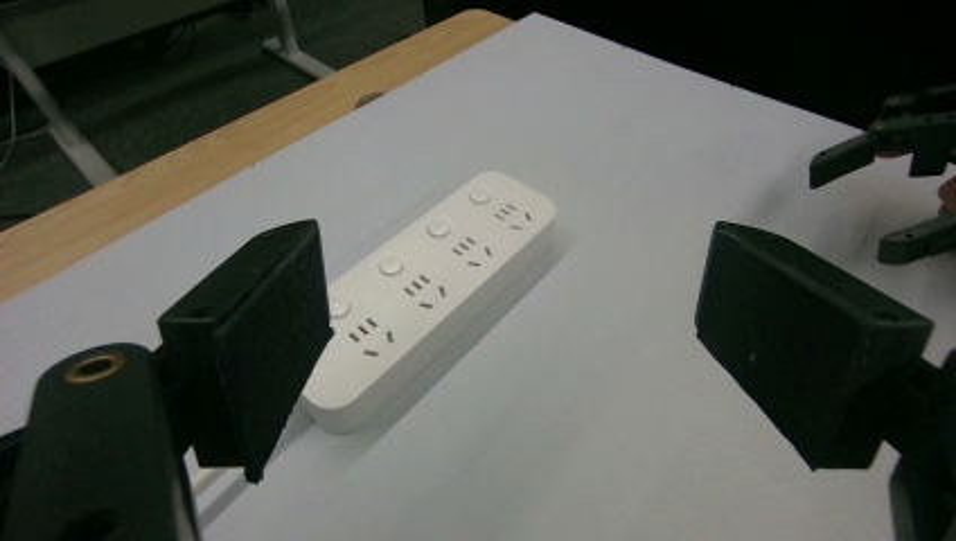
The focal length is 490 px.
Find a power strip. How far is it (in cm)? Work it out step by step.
Position in the image: (422, 287)
Opposite edges: (376, 252), (453, 334)
Size in the image = √((453 − 376)² + (334 − 252)²) = 112 px
Physical size ≈ 7.2 cm
Depth = focal length × physical size / size in the image = 490 × 7.2 / 112 = 31.5 cm
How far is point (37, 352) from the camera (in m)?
0.296
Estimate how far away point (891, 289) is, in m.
0.333
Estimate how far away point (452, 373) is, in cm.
29.2
